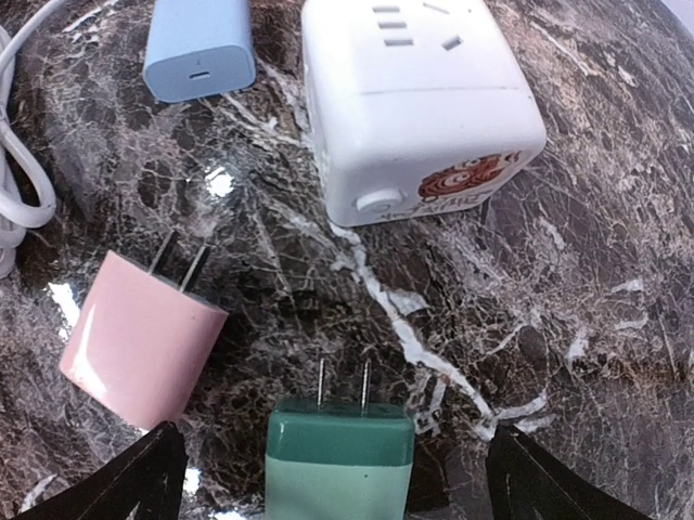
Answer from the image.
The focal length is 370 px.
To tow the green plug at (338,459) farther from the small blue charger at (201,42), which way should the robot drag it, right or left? right
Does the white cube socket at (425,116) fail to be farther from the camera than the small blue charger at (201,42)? yes
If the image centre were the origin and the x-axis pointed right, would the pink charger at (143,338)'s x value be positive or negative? negative
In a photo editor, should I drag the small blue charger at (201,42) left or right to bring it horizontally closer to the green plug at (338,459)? right
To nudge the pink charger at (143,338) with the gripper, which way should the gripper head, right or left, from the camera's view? left
